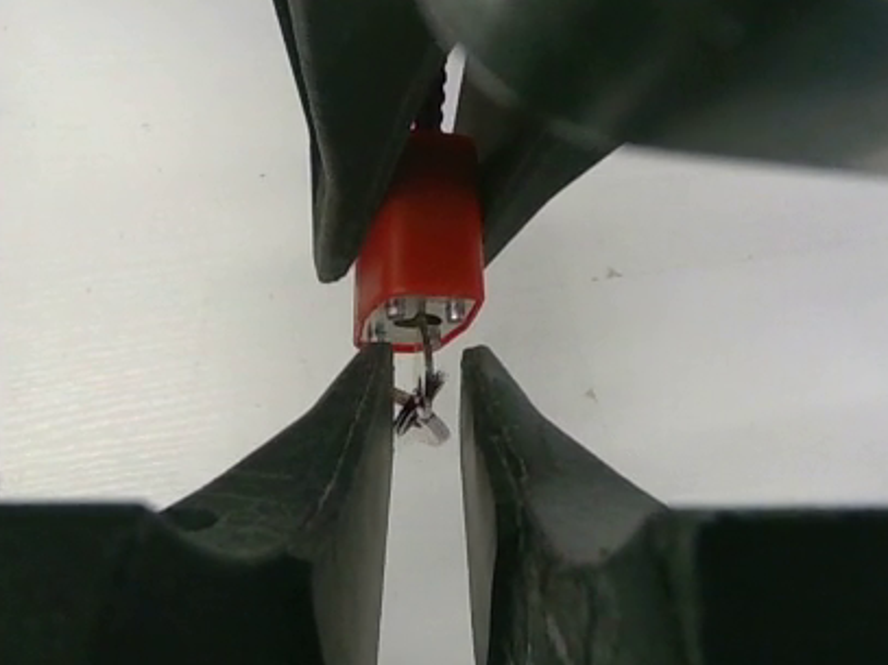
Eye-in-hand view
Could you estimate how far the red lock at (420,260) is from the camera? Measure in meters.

0.139

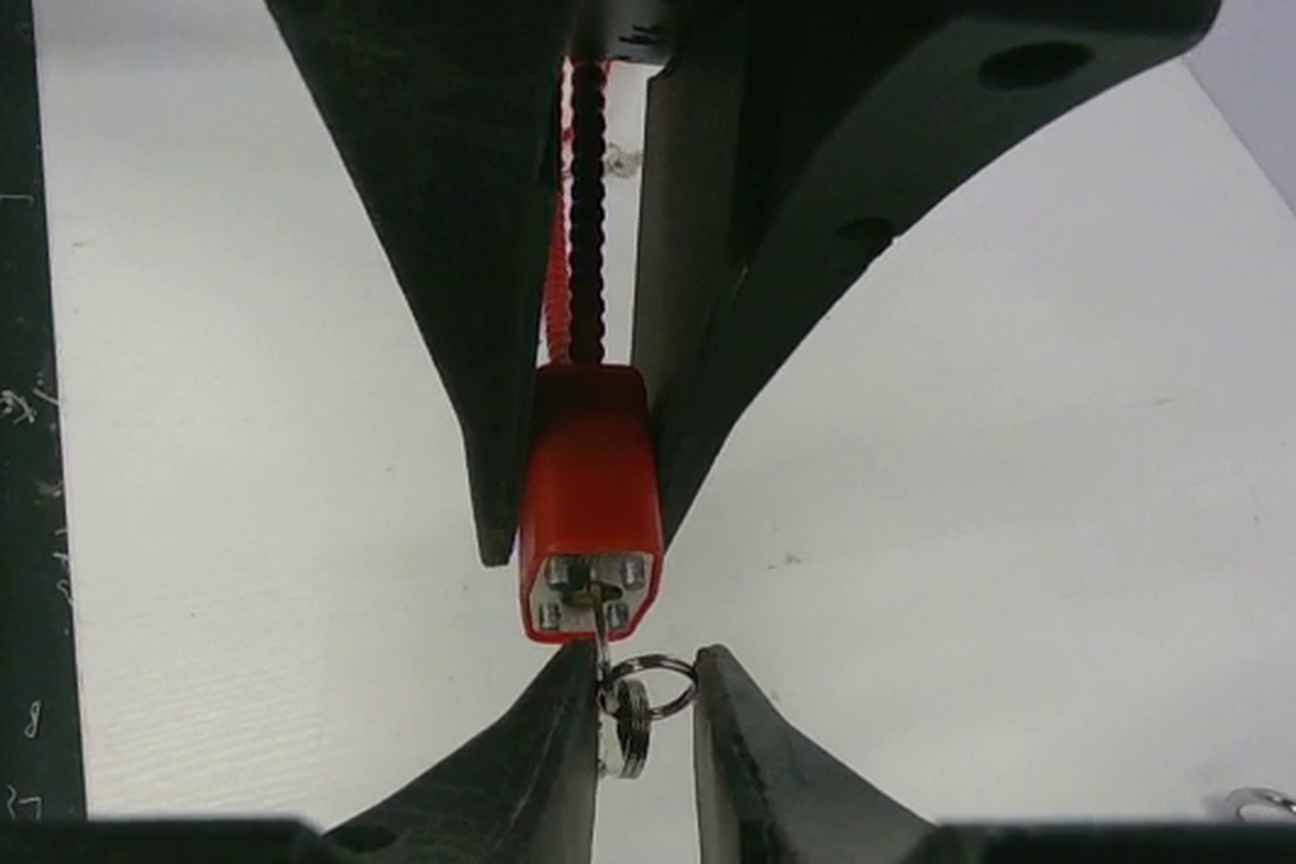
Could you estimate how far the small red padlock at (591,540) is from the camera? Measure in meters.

0.126

